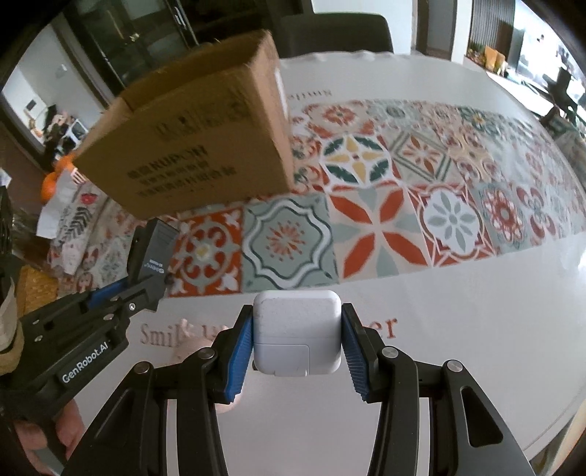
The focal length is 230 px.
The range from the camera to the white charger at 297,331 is 10.2 cm.
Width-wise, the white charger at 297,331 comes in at 4.2 cm.
